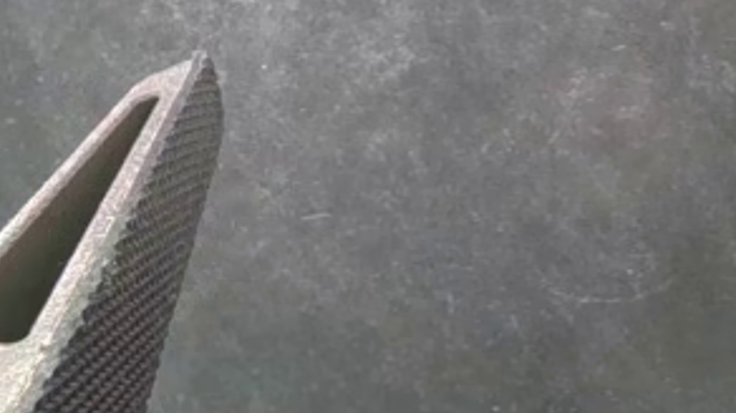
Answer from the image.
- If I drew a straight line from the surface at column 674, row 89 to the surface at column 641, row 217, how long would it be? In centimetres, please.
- roughly 3.4 cm
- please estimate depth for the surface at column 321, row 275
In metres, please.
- roughly 0.228 m
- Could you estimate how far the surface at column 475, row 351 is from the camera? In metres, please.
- roughly 0.208 m
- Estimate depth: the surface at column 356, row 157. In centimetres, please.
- roughly 23.1 cm
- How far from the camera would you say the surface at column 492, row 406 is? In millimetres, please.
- roughly 204 mm
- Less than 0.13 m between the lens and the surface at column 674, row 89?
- no
